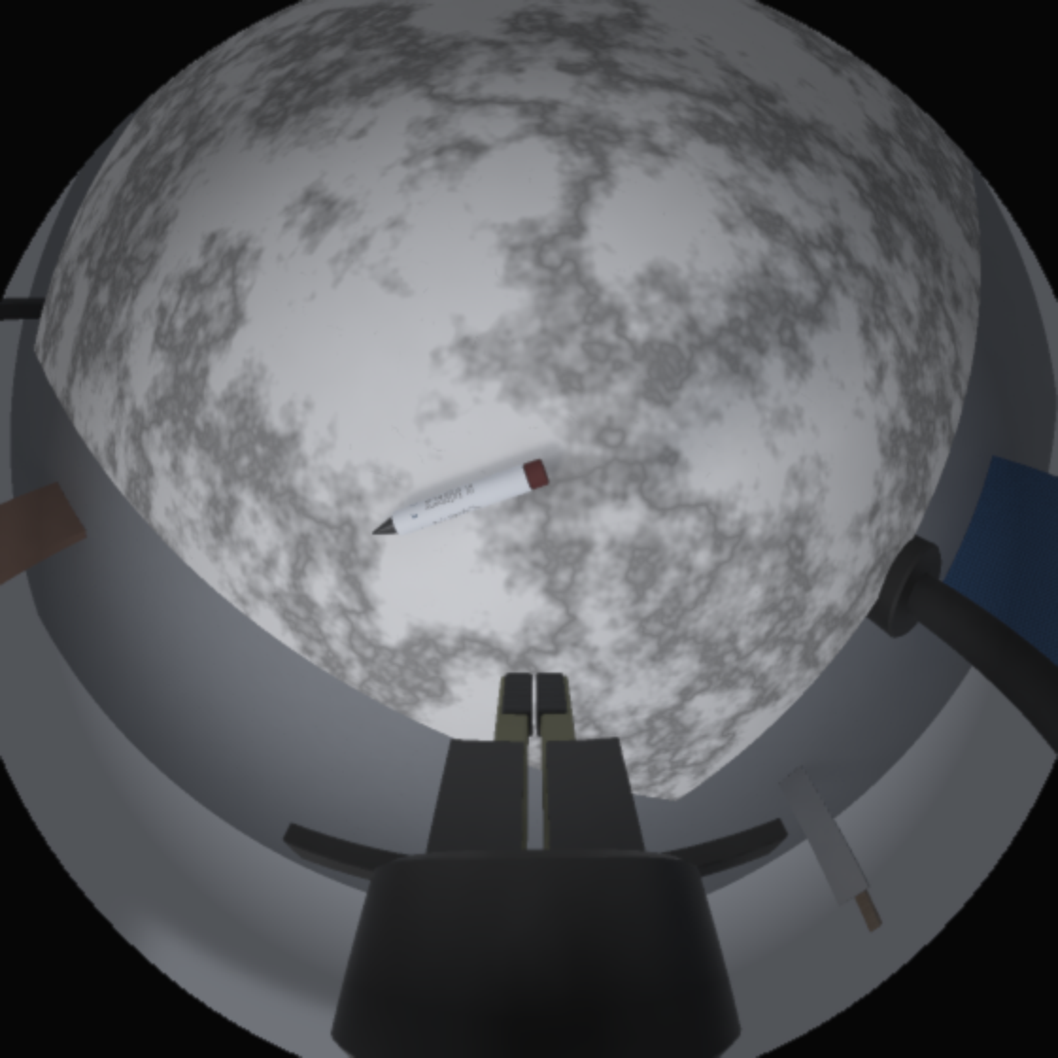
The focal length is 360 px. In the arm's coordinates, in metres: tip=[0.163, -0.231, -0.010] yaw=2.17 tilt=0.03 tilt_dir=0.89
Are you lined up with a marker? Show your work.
Marker: at (465, 499)
Where the gripper would land: (531, 586)
Offset right in the picture ≈ -0.027 m
Offset up in the picture ≈ 0.049 m
Picture right, in the arm's axes = (cos(yaw), sin(yaw)) = (cos(2.17), sin(2.17)) = (-0.564, 0.826)
Picture up, in the arm's axes = (-sin(yaw), cos(yaw)) = (-0.826, -0.564)
Move = offset right × picture right + offset up × picture up = -0.027 × (-0.564, 0.826) + 0.049 × (-0.826, -0.564) = (-0.025, -0.050) m
Goal = tip + move = (0.163, -0.231) + (-0.025, -0.050) = (0.138, -0.281) m
Length of the move = √((-0.025)² + (-0.050)²) = 0.056 m
Lined up (within 0.02 m)? 0.056 ≥ 0.02, so no
